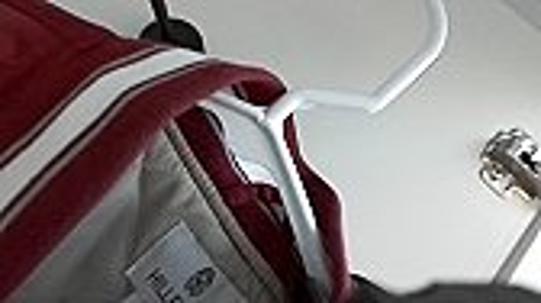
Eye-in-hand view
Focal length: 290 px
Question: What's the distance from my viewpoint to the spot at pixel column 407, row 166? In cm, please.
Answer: Somewhere near 21.8 centimetres.

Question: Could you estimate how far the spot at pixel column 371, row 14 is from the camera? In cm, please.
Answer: Roughly 24.3 centimetres from the viewpoint.

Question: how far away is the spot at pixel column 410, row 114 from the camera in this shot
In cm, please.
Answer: Its depth is about 23.2 centimetres.

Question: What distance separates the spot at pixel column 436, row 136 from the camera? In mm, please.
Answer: 232 millimetres from the camera.

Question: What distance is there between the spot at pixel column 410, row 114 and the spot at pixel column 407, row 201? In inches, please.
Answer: Best guess: 2.8 inches.

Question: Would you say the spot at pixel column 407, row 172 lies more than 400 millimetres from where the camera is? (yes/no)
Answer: no

